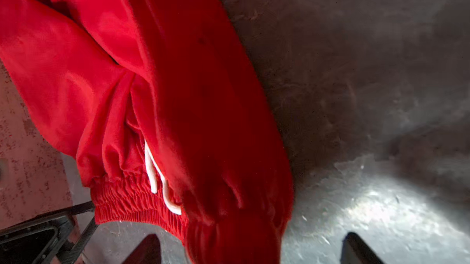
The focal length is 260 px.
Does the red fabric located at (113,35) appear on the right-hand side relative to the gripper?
no

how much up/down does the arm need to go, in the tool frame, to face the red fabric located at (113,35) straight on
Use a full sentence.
In the tool frame, the up-or-down offset from the tool line to the red fabric located at (113,35) is 4.1 cm up.

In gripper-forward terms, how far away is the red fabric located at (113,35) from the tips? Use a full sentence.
Projected onto the approach axis, the distance from the fingertips to the red fabric located at (113,35) comes to 12.8 cm.

